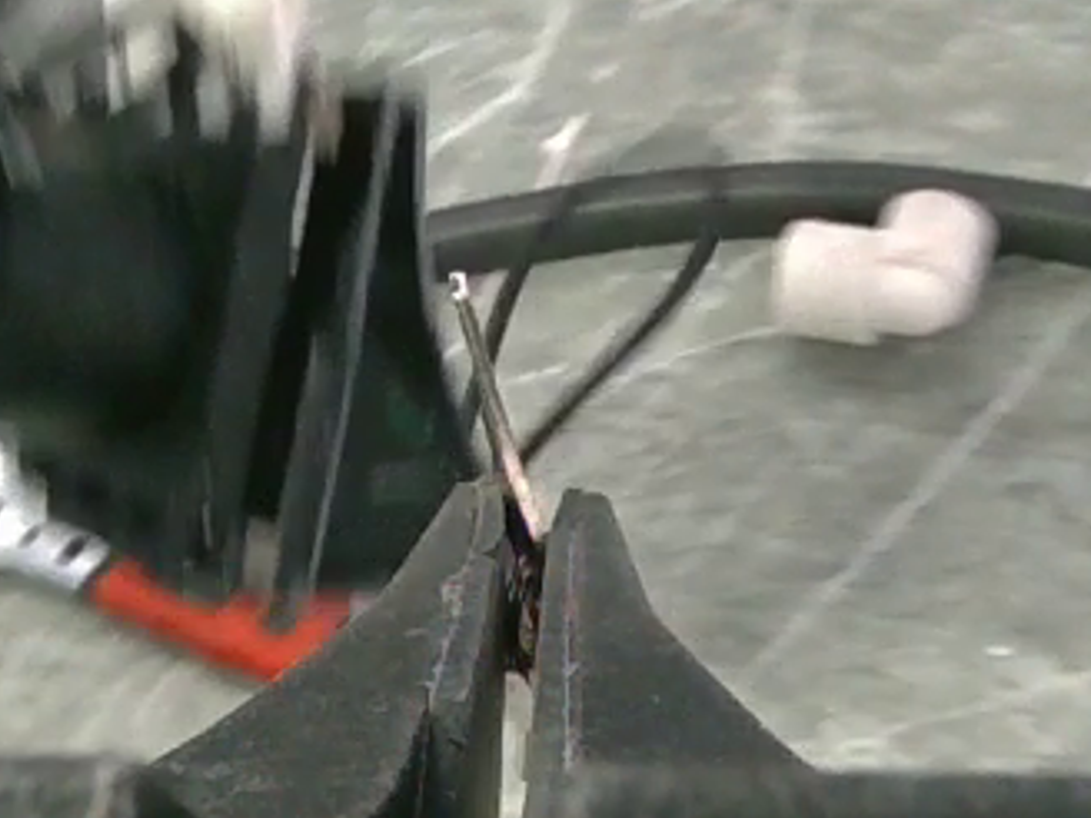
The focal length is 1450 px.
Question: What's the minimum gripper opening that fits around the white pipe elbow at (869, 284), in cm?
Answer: 3.7 centimetres

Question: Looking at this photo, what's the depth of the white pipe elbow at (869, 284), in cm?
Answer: 45.1 centimetres

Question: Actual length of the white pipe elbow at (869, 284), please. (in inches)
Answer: 2.8 inches

